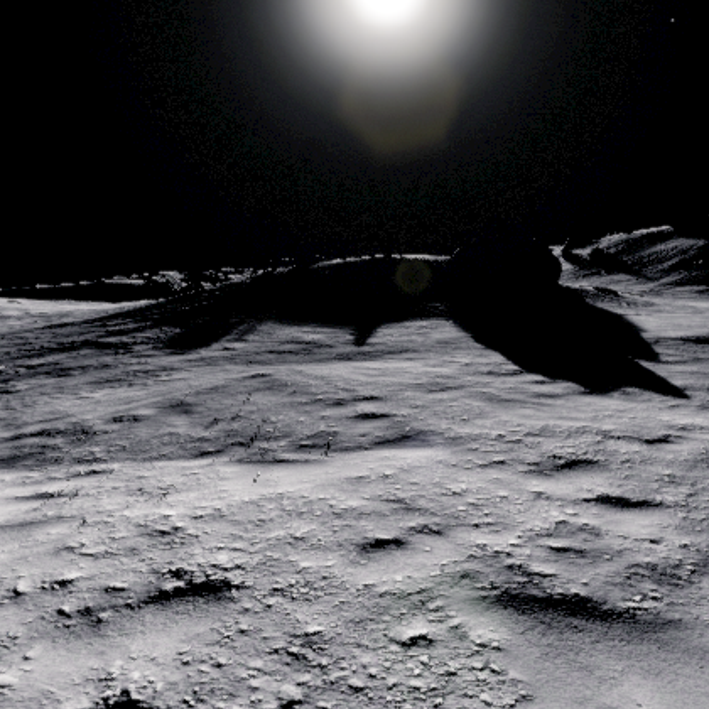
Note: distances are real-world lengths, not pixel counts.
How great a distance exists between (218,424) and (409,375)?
4209 millimetres

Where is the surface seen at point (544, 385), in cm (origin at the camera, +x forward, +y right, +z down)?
(1008, 370, 62)

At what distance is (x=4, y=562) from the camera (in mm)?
4073

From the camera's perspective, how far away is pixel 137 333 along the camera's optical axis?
2193cm

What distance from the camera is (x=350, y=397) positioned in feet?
30.6

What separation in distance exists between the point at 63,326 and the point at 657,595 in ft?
93.3

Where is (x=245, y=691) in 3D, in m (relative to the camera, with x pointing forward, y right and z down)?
(2.73, -0.52, 1.65)

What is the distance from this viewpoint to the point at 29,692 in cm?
281

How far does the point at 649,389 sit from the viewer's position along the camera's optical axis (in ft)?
30.5

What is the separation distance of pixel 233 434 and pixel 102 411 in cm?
366

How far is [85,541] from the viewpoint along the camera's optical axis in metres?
4.36

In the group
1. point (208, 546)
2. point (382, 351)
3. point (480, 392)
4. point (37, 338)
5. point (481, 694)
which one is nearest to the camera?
point (481, 694)

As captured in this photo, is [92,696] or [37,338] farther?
[37,338]

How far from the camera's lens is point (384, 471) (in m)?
5.71

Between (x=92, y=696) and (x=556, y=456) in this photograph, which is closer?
(x=92, y=696)

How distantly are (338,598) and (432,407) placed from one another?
17.4 ft

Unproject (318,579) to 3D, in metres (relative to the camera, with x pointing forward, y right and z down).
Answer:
(3.67, -0.22, 1.51)

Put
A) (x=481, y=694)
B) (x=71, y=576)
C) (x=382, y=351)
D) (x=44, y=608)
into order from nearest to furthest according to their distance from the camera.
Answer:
1. (x=481, y=694)
2. (x=44, y=608)
3. (x=71, y=576)
4. (x=382, y=351)

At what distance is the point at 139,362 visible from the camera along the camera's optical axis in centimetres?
1674

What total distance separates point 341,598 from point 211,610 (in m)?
0.78

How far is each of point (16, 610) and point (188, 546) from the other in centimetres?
106

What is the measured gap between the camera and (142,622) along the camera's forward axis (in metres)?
3.31

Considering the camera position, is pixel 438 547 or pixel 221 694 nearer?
pixel 221 694
